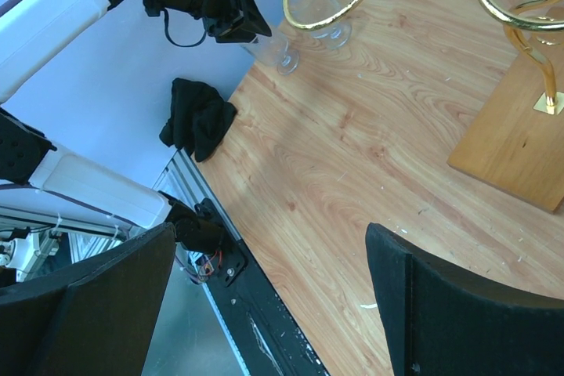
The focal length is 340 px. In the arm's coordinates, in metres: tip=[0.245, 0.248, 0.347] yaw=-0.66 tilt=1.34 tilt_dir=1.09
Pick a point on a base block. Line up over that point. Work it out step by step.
Base block: pixel (526, 149)
Going straight down, the gripper lands at: (449, 293)
Offset right in the picture ≈ 0.111 m
Offset up in the picture ≈ 0.141 m
Picture right, in the arm's axes = (cos(yaw), sin(yaw)) = (cos(-0.66), sin(-0.66)) = (0.790, -0.613)
Picture up, in the arm's axes = (-sin(yaw), cos(yaw)) = (0.613, 0.790)
Move = offset right * picture right + offset up * picture up = 0.111 * (0.790, -0.613) + 0.141 * (0.613, 0.790) = (0.174, 0.043) m
Goal = tip + move = (0.245, 0.248) + (0.174, 0.043) = (0.419, 0.291) m
Length of the move = sqrt(0.174^2 + 0.043^2) = 0.179 m
Lined up to begin with (within 0.02 m)? 0.179 >= 0.02, so no
